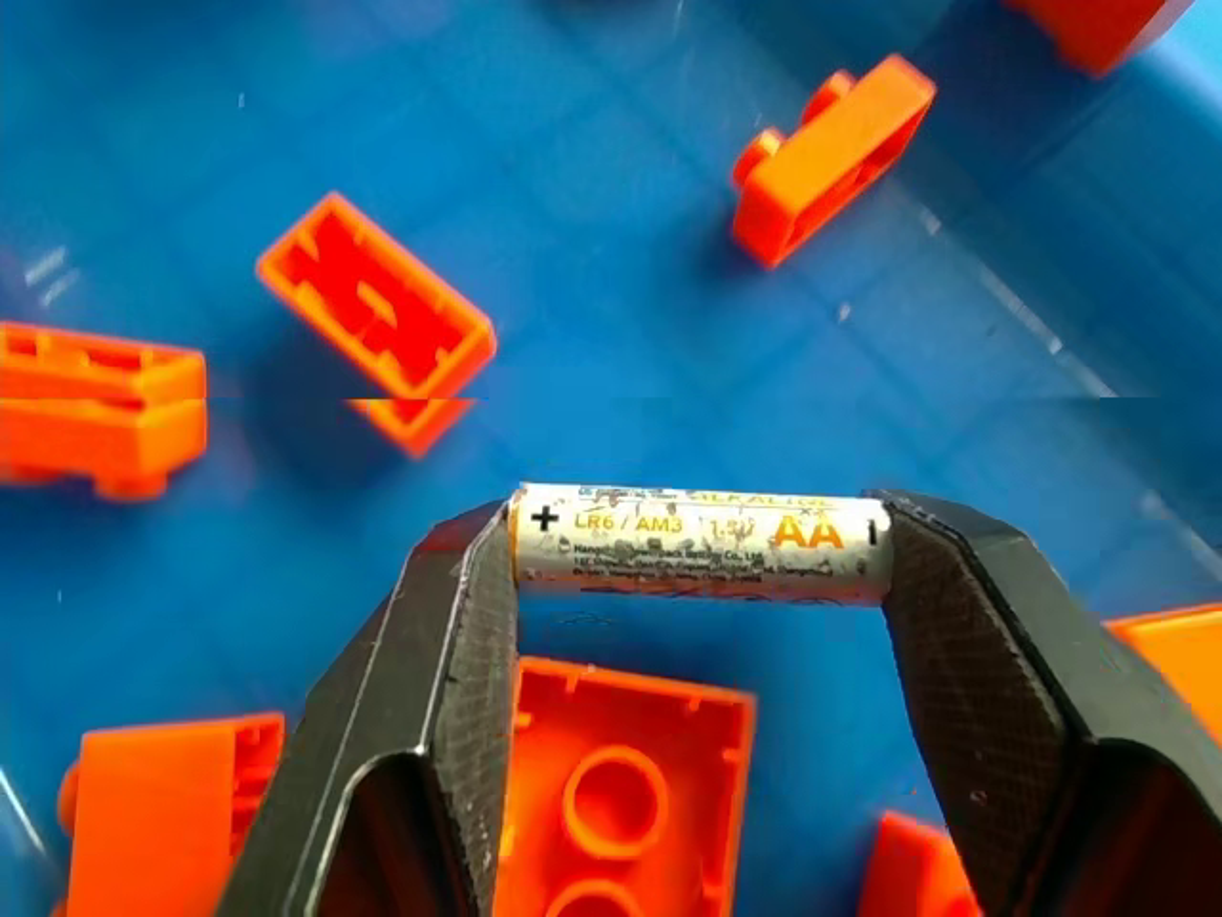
Check the length of the silver-grey AA battery. I need it in meters. Round it. 0.05 m
